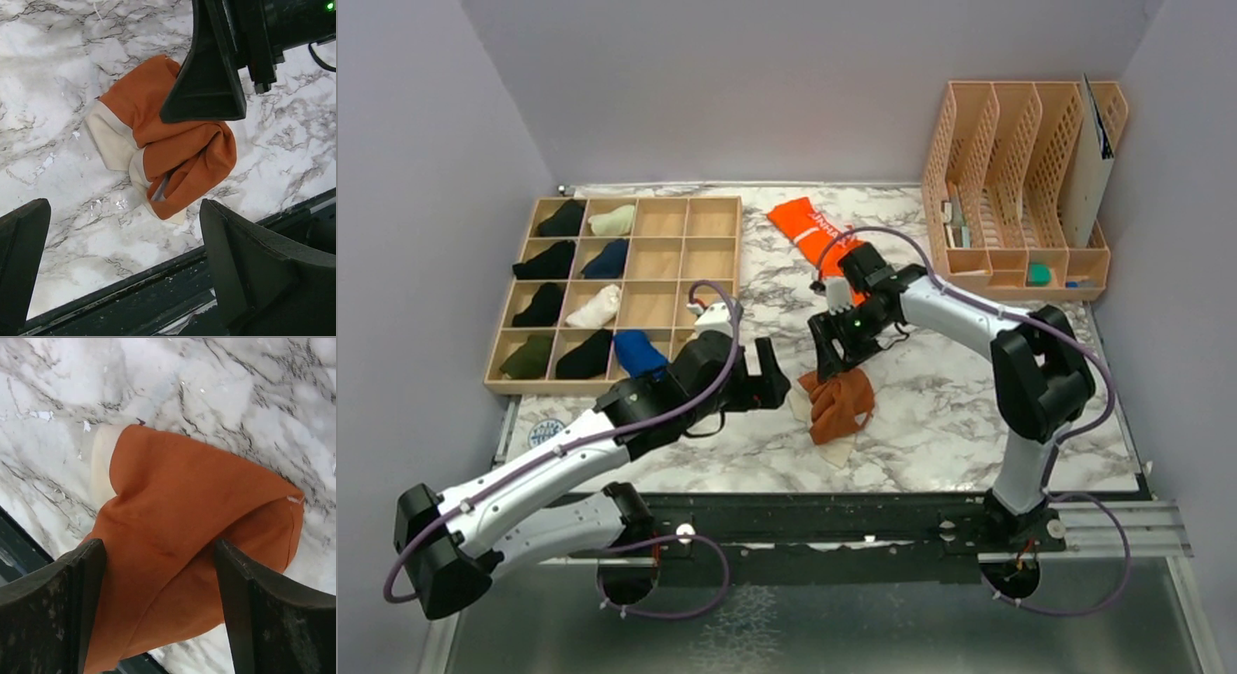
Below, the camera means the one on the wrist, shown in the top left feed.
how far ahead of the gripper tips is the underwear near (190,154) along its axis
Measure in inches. 3.8
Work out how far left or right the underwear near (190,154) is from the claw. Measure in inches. 2.3 to the right
